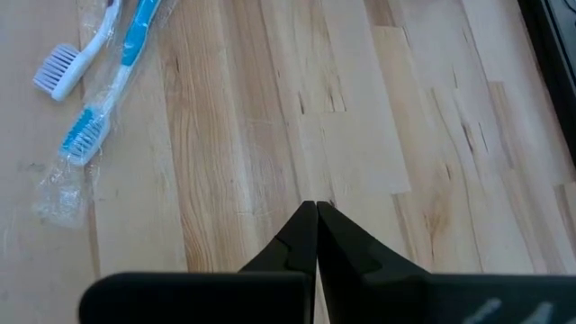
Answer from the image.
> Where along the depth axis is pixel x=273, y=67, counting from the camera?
Around 21.7 centimetres.
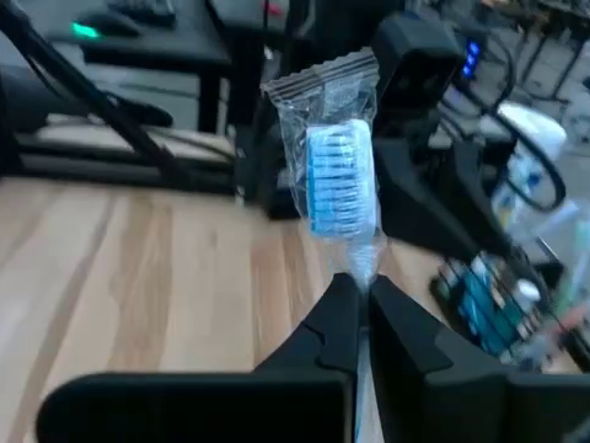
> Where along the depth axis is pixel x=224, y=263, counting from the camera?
Around 50.2 centimetres.
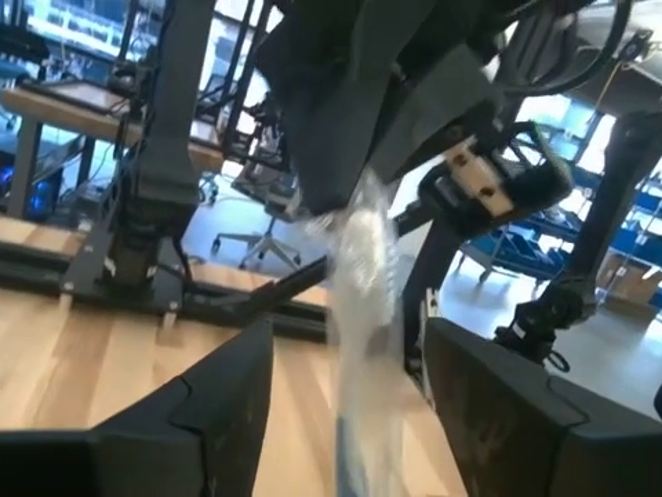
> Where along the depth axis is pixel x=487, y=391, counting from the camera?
Around 7.7 centimetres.
